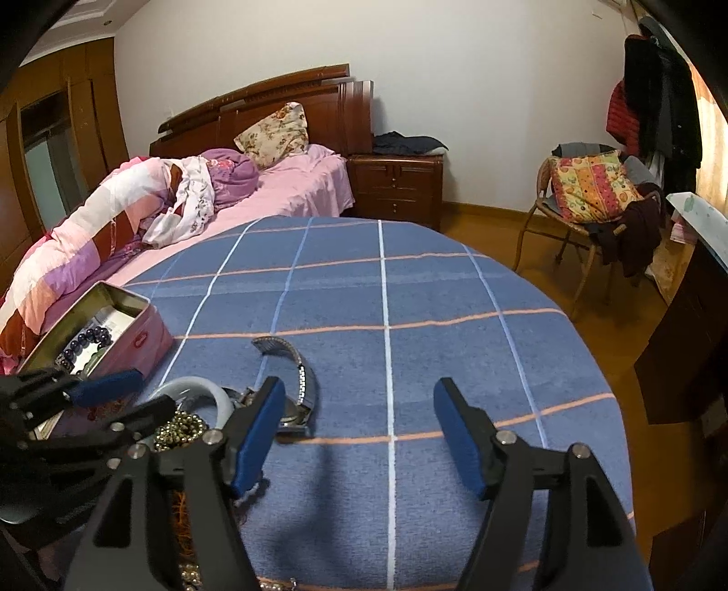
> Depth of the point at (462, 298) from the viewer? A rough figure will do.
about 22 cm
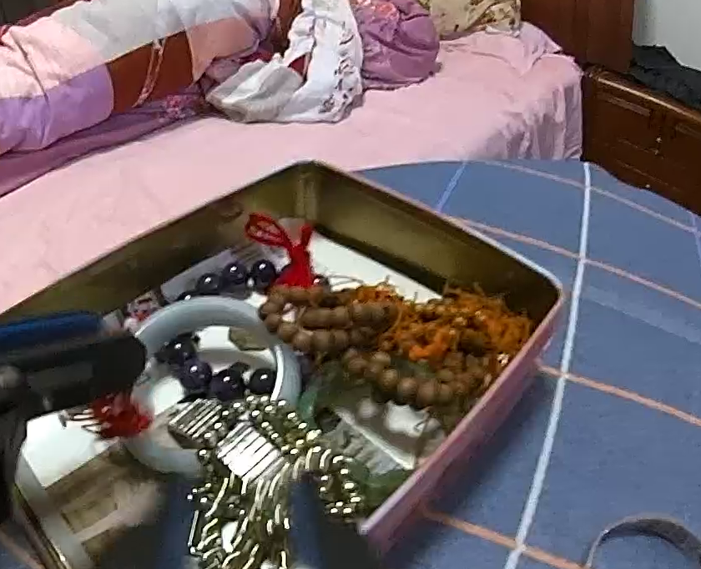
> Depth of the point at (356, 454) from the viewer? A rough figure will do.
about 18 cm
